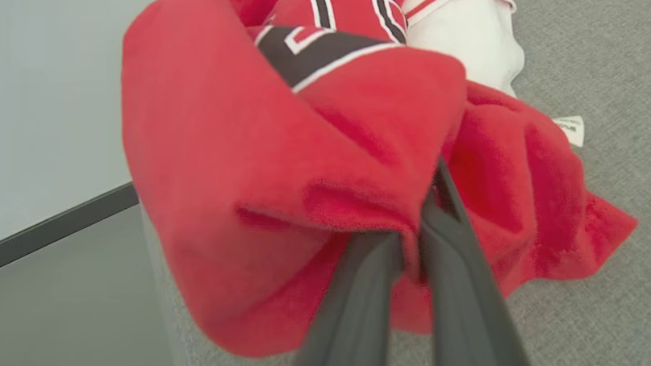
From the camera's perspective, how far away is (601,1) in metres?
0.22

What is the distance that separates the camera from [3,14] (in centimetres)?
40.5

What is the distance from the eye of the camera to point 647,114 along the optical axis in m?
0.18

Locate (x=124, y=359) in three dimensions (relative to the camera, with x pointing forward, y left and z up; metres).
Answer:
(0.504, 0.224, -0.198)

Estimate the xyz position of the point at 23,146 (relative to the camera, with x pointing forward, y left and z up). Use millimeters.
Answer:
(539, 366, 46)

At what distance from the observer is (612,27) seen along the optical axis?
21.1 centimetres

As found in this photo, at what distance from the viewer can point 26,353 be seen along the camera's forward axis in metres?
0.53

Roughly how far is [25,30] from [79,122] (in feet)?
0.44

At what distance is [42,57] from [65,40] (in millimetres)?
32

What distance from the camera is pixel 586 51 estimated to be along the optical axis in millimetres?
206

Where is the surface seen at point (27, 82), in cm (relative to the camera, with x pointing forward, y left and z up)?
(47.1, 32.2, 11.0)

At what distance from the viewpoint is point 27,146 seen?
1.772 ft

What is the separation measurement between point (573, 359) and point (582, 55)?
0.17 metres

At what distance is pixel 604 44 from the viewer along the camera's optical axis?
20.5 cm

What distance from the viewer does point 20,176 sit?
572 mm
